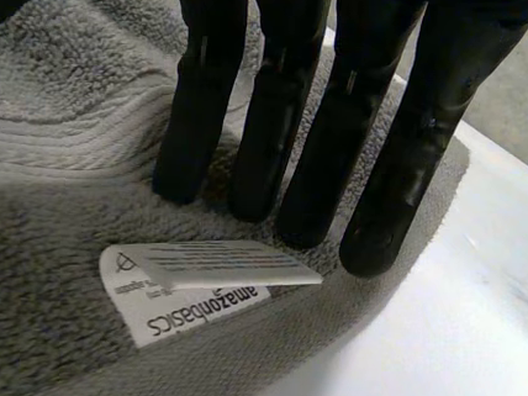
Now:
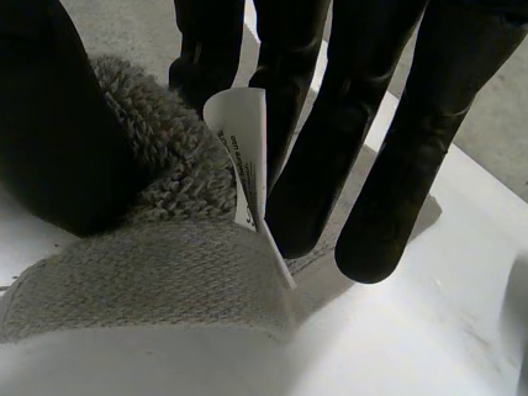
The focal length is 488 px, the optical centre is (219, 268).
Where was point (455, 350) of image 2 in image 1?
[510, 317]
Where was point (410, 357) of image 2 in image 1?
[461, 324]
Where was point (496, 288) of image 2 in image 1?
out of view
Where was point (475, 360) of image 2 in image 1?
out of view
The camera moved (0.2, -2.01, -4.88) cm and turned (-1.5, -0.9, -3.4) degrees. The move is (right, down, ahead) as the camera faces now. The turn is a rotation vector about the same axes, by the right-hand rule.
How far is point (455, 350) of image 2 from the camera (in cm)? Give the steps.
Match in image 1: (510, 317)
Lens distortion: small
Corrected for the turn = (510, 317) rotated by (1.5, 0.9, 3.4) degrees = (517, 322)
Disparity in x = 517 - 455 = 62 px
Pixels from centre = 517 - 219 = 298 px
Depth = (focal length · move right - pixels from centre · move ahead) / disparity = (488 · 0.2 - 298 · (-4.88)) / 62 = (97.6 - (-1454.24)) / 62 = 1551.84 / 62 = 25.0 cm
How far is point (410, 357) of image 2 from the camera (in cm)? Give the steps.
Match in image 1: (461, 324)
Lens distortion: small
Corrected for the turn = (461, 324) rotated by (1.5, 0.9, 3.4) degrees = (466, 326)
Disparity in x = 466 - 410 = 56 px
Pixels from centre = 466 - 219 = 247 px
Depth = (focal length · move right - pixels from centre · move ahead) / disparity = (488 · 0.2 - 247 · (-4.88)) / 56 = (97.6 - (-1205.36)) / 56 = 1302.96 / 56 = 23.3 cm
